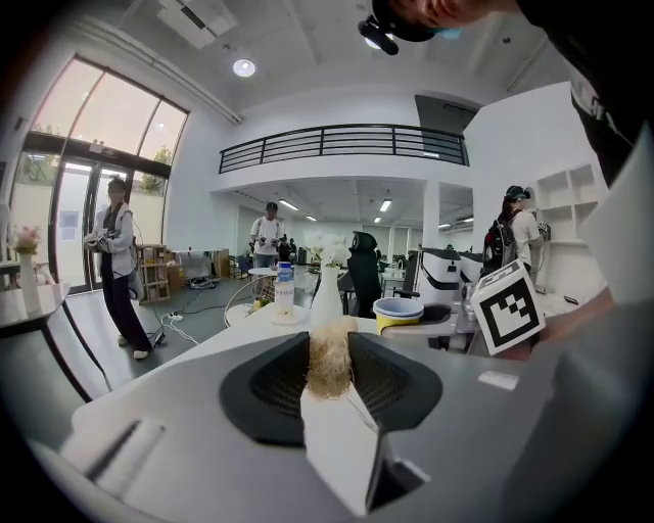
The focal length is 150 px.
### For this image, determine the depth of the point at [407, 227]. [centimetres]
486.0 cm

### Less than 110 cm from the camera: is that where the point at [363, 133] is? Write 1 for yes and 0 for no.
0

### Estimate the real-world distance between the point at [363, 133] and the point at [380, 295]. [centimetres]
327.8 cm

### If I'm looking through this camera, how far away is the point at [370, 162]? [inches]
100.6 in

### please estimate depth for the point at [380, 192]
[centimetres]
369.3 cm

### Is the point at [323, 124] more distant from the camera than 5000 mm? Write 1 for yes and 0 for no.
0

